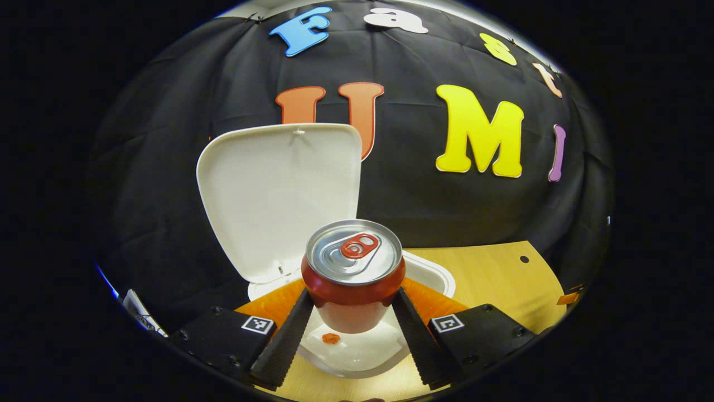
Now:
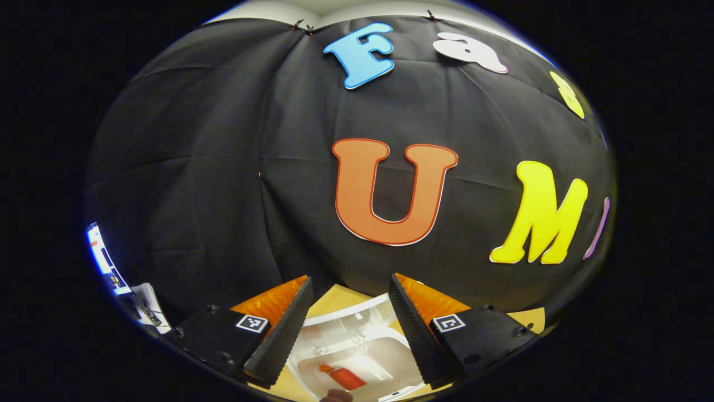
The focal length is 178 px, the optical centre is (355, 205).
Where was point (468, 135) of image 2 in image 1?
[391, 72]
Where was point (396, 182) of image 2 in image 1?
[334, 113]
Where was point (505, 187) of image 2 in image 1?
[430, 104]
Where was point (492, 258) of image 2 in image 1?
[439, 166]
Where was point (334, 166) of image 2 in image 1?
[278, 113]
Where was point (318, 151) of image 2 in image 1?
[263, 105]
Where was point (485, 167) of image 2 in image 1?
[409, 92]
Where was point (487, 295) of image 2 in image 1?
[453, 212]
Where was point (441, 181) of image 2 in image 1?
[372, 106]
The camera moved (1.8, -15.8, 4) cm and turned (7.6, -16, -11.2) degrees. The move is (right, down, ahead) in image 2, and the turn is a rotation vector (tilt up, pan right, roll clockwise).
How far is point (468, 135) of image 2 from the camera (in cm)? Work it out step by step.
Same point in image 1: (391, 72)
Lens distortion: too large to triangulate
Estimated depth ≈ 32.4 cm
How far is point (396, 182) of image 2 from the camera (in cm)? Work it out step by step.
Same point in image 1: (334, 113)
Lens distortion: too large to triangulate
Estimated depth ≈ 41.3 cm
